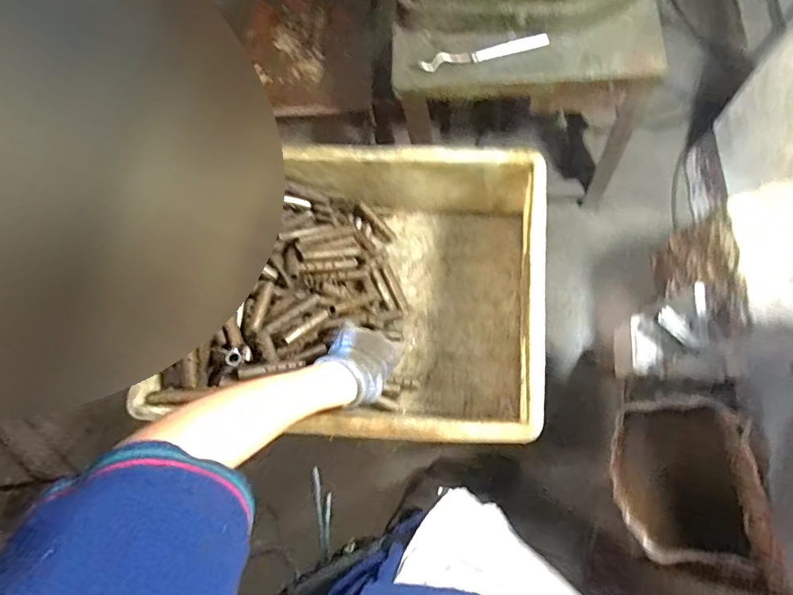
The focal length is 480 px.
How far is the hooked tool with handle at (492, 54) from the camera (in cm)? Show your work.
Edge pixels: (418, 66), (549, 38)
Actual size ≈ 24.7 cm
Size in the image = √((549 - 418)² + (66 - 38)²) = 134 px
Depth = focal length · actual size / size in the image = 480 · 24.7 / 134 = 88.5 cm
